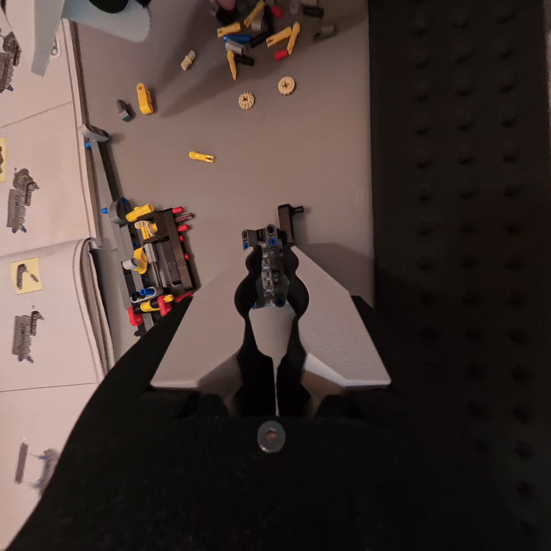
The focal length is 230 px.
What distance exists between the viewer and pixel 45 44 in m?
0.13

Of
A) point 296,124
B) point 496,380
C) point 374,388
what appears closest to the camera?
point 374,388

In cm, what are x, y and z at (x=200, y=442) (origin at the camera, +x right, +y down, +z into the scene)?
(-1.6, 3.5, 4.9)

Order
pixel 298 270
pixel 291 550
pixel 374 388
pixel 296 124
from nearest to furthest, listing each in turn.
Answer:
pixel 291 550, pixel 374 388, pixel 298 270, pixel 296 124

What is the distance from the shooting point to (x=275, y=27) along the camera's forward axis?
18.8 cm

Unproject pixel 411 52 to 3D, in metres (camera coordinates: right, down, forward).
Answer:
(0.088, -0.145, 0.150)

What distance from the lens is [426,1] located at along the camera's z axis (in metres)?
0.15

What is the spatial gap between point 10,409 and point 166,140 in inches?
11.01

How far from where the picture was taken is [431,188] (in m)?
0.14

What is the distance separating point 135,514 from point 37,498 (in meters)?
0.29

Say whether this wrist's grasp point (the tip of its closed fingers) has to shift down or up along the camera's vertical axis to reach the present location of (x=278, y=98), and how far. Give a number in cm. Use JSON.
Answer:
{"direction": "up", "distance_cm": 12.7}

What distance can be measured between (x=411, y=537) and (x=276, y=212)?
0.17 meters

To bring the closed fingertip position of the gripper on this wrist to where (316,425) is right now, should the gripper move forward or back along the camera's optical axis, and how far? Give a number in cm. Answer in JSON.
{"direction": "back", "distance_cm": 10.1}

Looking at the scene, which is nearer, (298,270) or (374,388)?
(374,388)

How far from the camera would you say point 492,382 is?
5.34 inches

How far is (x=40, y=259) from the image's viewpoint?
0.20m

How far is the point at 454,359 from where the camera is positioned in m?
0.14

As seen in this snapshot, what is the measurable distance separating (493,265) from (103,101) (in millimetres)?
336

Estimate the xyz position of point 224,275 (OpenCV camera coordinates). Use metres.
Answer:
(-0.024, 0.000, 0.108)

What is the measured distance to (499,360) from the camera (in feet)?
0.45

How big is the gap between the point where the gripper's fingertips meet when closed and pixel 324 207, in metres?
0.06

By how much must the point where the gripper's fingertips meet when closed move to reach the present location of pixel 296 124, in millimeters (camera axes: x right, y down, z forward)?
(17, -105, 29)

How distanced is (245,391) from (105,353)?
0.13 m

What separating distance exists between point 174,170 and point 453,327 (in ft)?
0.78

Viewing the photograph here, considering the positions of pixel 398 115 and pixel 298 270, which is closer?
pixel 298 270

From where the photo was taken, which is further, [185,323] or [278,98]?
[278,98]

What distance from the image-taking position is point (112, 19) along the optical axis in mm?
137
